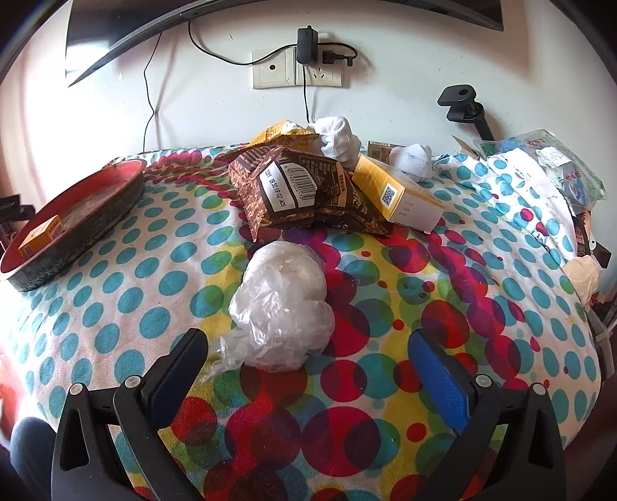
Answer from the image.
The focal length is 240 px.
In camera coordinates, the spot at pixel [345, 339] has a depth of 11.8 cm.
Compared with the spot at pixel [416, 145], the spot at pixel [186, 123] is farther from the lens by 16.9 cm.
The spot at pixel [416, 145] and the spot at pixel [491, 284] sit about 19.8 cm from each other.
The distance from the camera to the spot at pixel [390, 435] is 7.9 cm.
The camera is separated from the spot at pixel [253, 296] by 9.9 cm.
